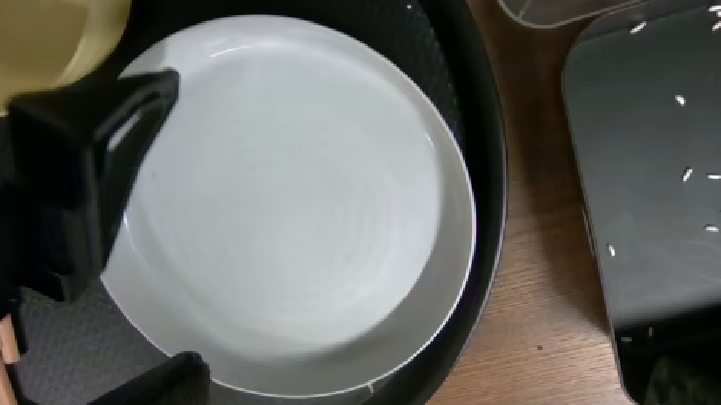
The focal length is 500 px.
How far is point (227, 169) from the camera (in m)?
0.245
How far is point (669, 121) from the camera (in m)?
0.236
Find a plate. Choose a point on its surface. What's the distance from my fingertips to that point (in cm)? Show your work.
Where the fingertips would meet: pixel (424, 381), depth ≈ 9.5 cm
Plate: pixel (287, 269), depth ≈ 25.8 cm
Ahead = object depth - fingertip depth = 25.8 - 9.5 = 16.3 cm
Right of the fingertips ≈ -7.1 cm
Down from the fingertips ≈ 0.2 cm
Total distance = √(ahead² + right² + down²) = √(16.3² + (-7.1)² + 0.2²) = 17.8 cm
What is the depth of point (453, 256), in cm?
24.1
